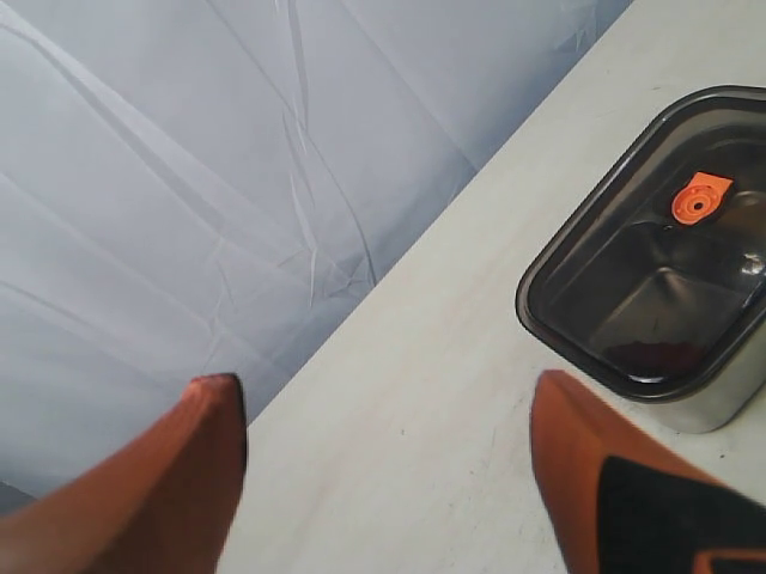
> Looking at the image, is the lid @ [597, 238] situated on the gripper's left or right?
Right
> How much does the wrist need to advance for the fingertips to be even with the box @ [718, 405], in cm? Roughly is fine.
Around 18 cm
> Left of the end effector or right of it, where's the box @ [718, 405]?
Right
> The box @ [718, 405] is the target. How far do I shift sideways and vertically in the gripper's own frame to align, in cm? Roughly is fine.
18 cm right and 12 cm down
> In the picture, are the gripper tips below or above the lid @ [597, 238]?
Below
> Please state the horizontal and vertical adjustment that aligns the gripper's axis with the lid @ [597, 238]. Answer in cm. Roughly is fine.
16 cm right and 7 cm down
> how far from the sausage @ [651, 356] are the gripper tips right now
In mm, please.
Around 308 mm
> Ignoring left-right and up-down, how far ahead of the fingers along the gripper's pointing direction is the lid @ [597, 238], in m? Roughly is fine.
Around 0.32 m
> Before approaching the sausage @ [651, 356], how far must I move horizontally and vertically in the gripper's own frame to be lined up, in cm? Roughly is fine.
17 cm right and 12 cm down
